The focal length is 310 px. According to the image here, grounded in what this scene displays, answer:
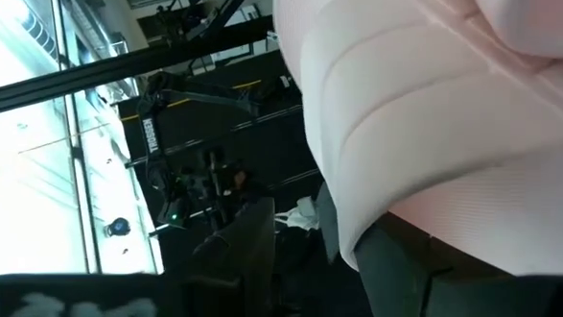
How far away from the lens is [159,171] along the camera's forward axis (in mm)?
739

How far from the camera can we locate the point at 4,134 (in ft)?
10.01

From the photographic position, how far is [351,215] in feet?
0.31

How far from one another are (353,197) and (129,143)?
2.54 meters

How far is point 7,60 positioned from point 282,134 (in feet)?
10.69

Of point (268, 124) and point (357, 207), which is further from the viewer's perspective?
point (268, 124)

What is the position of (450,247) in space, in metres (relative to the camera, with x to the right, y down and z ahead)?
(0.037, 0.020, 0.069)

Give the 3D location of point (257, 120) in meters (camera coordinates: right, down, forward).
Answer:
(-0.200, -0.318, 2.625)

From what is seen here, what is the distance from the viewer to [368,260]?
0.285 feet

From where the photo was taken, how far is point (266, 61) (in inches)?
106.07

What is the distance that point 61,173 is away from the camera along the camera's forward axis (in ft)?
11.34

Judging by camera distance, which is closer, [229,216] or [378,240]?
[378,240]

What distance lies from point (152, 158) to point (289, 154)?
1.74m

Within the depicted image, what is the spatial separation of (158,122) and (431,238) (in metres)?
0.83

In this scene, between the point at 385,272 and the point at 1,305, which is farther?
the point at 385,272

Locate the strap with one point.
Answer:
(424, 126)

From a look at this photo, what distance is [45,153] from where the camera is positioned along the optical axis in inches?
132.63

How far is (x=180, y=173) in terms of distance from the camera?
0.75 m
